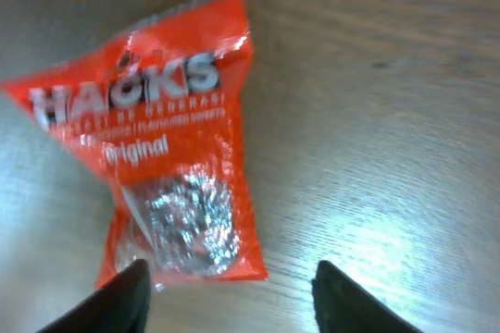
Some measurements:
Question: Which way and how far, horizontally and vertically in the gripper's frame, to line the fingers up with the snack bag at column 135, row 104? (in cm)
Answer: 4.3 centimeters left; 4.0 centimeters up

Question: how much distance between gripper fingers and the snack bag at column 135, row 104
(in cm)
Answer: 8.5 centimeters

